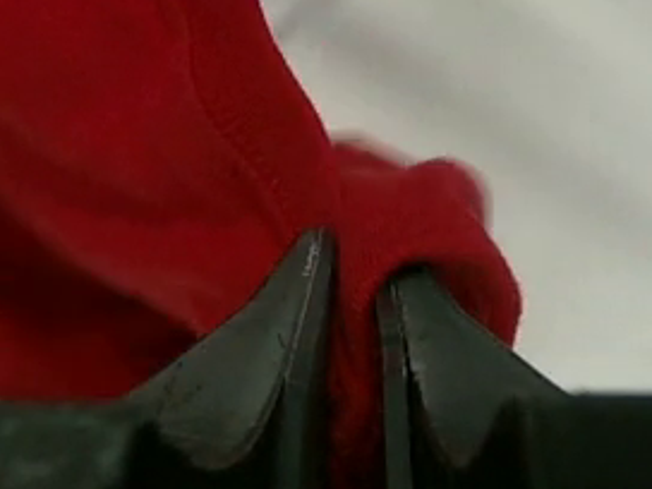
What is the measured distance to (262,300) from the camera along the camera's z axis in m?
0.113

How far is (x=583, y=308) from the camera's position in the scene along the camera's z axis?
1.279ft

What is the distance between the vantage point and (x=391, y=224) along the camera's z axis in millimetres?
121

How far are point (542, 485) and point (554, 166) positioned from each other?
0.373 m

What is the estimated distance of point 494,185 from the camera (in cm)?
39.9

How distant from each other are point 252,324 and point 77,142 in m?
0.098

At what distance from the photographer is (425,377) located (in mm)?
89

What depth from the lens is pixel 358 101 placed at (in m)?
0.404

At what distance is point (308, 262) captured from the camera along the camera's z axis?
0.123 meters

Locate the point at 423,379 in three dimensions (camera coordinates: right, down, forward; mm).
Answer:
(9, 12, 89)

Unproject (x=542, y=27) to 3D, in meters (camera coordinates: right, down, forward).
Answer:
(0.098, -0.098, 0.418)

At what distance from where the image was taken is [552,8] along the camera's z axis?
0.420 m

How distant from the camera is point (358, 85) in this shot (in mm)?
405

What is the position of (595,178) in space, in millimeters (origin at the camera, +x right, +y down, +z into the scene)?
(116, -28, 403)
